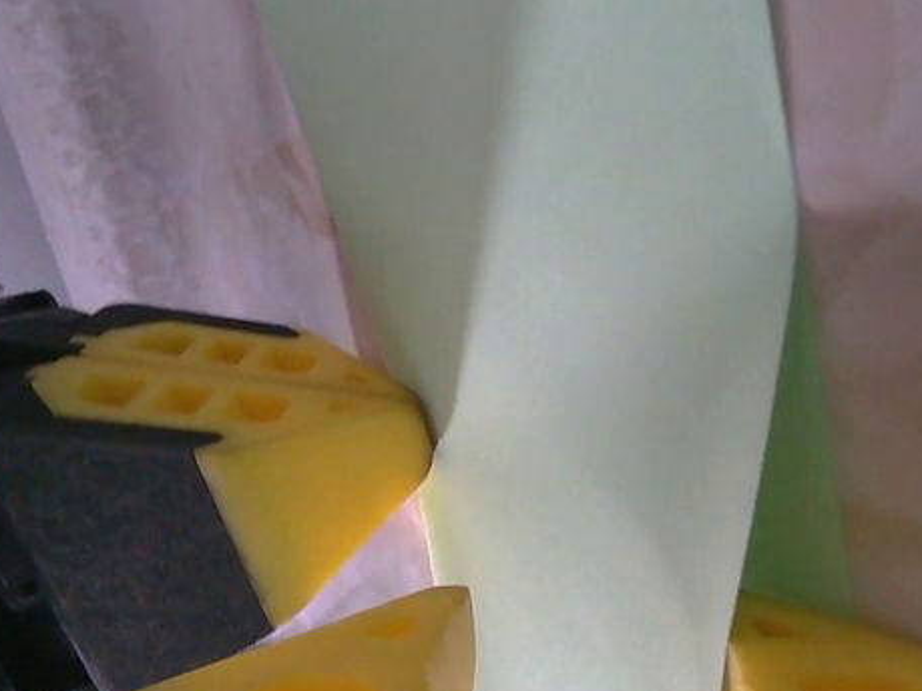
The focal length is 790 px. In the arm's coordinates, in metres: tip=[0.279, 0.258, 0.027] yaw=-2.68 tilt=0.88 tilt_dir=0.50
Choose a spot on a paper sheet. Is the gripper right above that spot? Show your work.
Paper sheet: at (521, 27)
Spot straight below the gripper: (677, 565)
Error right in the image ≈ -0.030 m
Error up in the image ≈ 0.063 m
Image right, in the arm's axes = (cos(yaw), sin(yaw)) = (cos(-2.68), sin(-2.68)) = (-0.895, -0.445)
Image up, in the arm's axes = (-sin(yaw), cos(yaw)) = (0.445, -0.895)
Move = error right × image right + error up × image up = -0.030 × (-0.895, -0.445) + 0.063 × (0.445, -0.895) = (0.055, -0.043) m
Goal = tip + move = (0.279, 0.258) + (0.055, -0.043) = (0.334, 0.215) m
Length of the move = √(0.055² + (-0.043)²) = 0.070 m
Lined up (within 0.02 m)? 0.070 ≥ 0.02, so no
